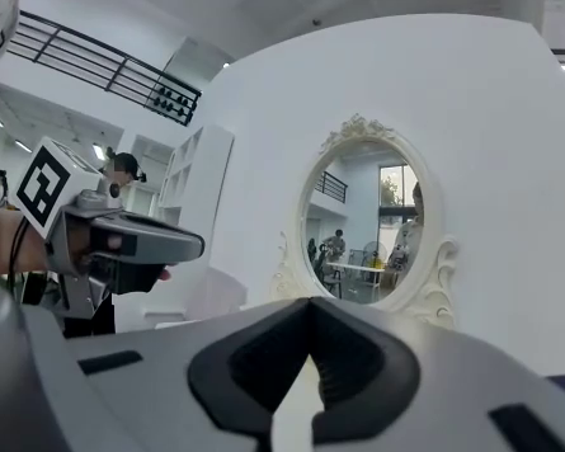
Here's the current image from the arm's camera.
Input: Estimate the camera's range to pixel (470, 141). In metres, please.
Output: 0.357 metres
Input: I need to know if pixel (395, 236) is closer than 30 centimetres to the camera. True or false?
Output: False
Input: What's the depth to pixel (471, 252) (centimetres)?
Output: 34.0 centimetres
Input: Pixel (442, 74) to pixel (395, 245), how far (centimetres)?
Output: 63.8 centimetres
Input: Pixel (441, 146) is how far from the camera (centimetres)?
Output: 41.3 centimetres
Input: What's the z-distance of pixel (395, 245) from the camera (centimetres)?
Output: 49.6 centimetres
